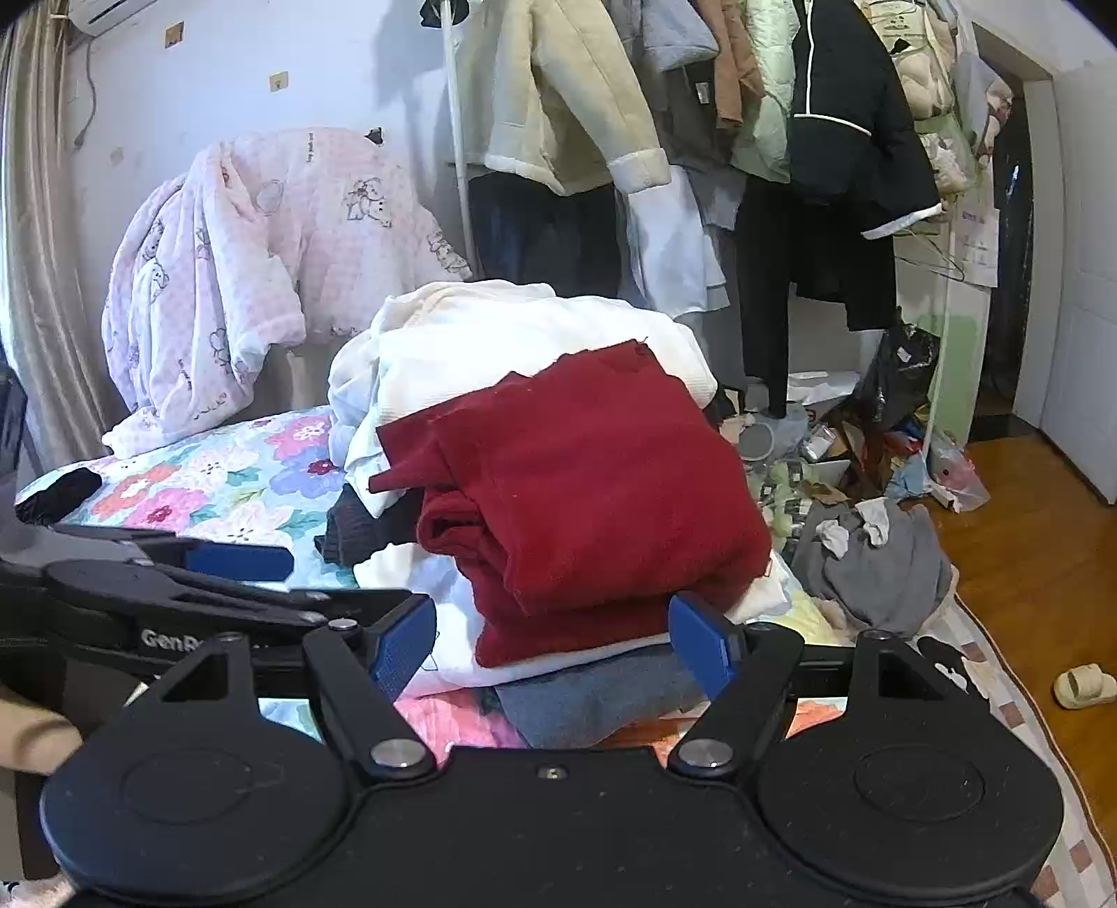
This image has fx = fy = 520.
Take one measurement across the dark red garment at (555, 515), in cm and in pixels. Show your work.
Physical span ≈ 17.5 cm
Edge pixels: (454, 556), (731, 446)
Span in the image = √((731 − 454)² + (556 − 446)²) = 298 px
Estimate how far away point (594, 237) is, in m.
1.045
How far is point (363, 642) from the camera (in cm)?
9.2
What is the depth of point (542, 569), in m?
0.247
